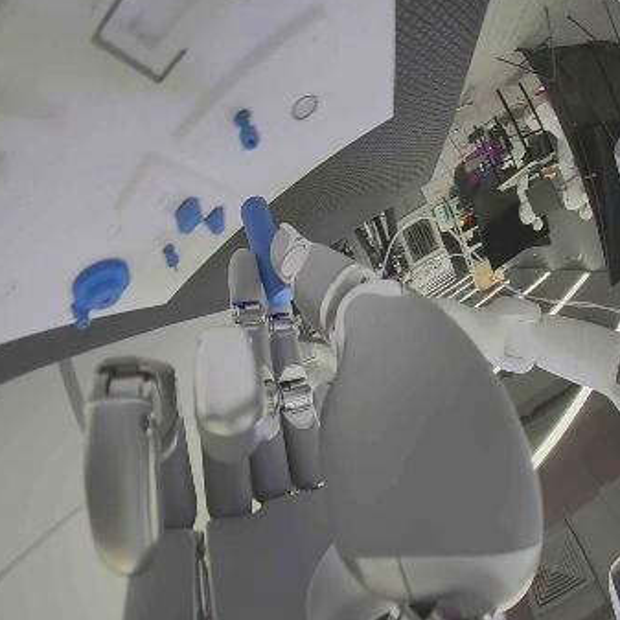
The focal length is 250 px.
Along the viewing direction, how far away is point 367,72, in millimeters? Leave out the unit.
173

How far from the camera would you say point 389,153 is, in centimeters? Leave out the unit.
33.7

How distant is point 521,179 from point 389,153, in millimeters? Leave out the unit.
2458

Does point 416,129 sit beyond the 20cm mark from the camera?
yep

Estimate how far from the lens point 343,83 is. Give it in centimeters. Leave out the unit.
17.5

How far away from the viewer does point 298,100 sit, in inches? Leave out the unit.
6.7

